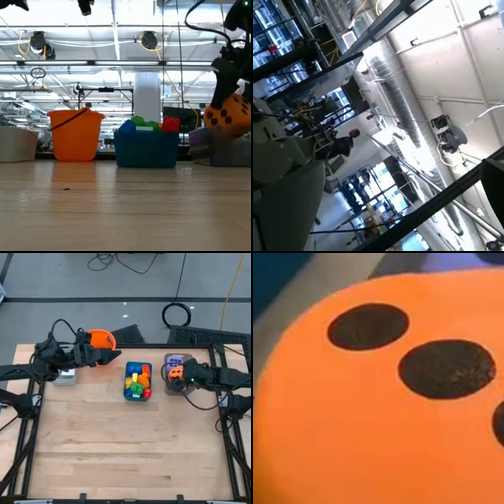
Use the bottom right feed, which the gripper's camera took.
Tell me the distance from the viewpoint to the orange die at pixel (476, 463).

7 cm

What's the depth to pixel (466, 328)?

9 cm

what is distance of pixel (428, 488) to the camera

7 cm

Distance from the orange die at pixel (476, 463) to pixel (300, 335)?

4 cm

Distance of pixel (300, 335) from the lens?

9 cm

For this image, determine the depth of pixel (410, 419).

8 cm

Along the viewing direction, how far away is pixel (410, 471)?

7 cm

